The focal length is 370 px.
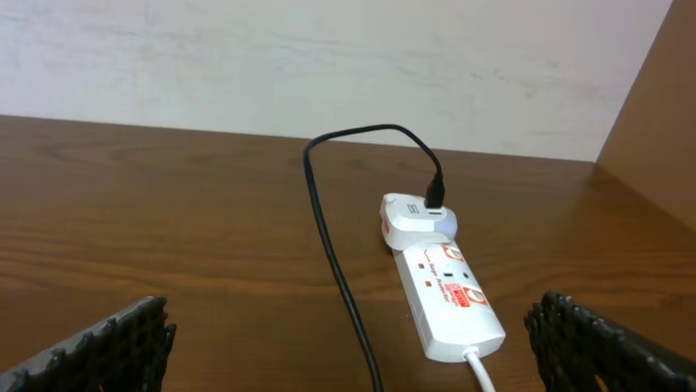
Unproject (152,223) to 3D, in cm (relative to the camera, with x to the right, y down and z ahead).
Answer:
(-20.4, 2.8, 37.6)

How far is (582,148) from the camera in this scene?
2.257ft

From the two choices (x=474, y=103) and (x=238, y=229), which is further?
(x=474, y=103)

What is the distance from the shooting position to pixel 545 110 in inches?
25.15

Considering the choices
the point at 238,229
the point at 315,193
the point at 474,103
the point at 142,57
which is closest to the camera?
the point at 238,229

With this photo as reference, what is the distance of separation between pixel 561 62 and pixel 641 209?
256mm

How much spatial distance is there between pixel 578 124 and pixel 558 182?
0.514 ft

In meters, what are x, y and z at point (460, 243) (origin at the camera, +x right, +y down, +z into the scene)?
(0.126, 0.053, 0.411)

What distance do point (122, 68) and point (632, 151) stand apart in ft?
2.722

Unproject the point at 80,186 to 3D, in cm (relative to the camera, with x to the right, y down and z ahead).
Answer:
(-31.3, -1.0, 41.7)

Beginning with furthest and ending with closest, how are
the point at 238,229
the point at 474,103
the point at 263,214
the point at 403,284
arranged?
the point at 474,103 → the point at 263,214 → the point at 238,229 → the point at 403,284

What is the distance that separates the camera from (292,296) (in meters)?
0.314

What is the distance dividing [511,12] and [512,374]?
0.503 m

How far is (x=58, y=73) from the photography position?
1.709ft

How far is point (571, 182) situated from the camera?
0.584 m

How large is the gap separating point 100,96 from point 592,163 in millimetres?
838

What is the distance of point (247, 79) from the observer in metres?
0.560

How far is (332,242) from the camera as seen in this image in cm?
38.3

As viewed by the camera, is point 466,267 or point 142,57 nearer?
point 466,267

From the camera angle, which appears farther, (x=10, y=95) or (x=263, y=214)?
(x=10, y=95)

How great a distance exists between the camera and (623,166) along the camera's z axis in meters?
0.642

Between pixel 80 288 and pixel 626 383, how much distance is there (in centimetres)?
35.8

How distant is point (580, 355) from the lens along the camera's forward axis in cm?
7.4
